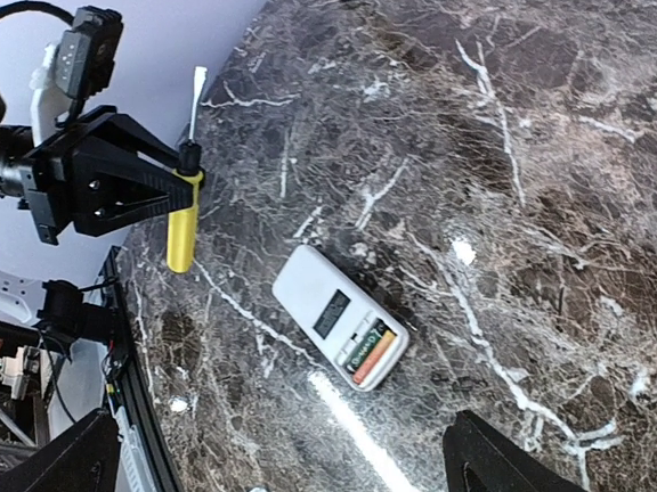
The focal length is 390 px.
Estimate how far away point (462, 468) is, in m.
0.082
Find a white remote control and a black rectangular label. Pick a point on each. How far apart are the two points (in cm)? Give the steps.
White remote control: pixel (359, 338), depth ~ 26.4 cm
Black rectangular label: pixel (340, 301), depth ~ 28.2 cm
Offset in the image plane ~ 2.7 cm
Depth offset = 28.2 - 26.4 = 1.8 cm
Straight-line distance = sqrt(offset in the image plane**2 + depth offset**2) = sqrt(2.7**2 + 1.8**2) = 3.2 cm
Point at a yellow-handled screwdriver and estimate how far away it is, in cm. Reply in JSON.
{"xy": [183, 221], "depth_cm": 24.8}
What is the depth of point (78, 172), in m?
0.213
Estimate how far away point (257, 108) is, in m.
0.504
